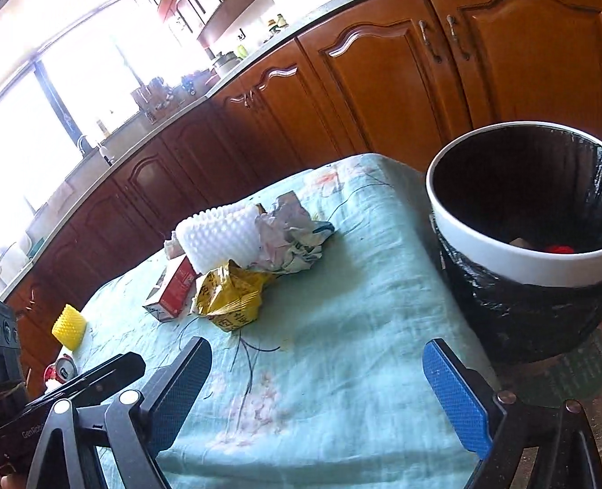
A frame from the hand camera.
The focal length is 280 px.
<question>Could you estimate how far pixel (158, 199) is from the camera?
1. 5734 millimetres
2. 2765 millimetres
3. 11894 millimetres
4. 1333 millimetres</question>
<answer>4</answer>
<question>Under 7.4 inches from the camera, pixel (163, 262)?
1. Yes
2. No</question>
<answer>2</answer>
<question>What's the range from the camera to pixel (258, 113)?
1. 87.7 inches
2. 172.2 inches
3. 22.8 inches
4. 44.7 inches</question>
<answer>4</answer>
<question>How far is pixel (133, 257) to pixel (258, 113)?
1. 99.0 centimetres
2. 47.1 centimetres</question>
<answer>1</answer>
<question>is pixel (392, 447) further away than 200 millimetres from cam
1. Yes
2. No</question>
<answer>2</answer>
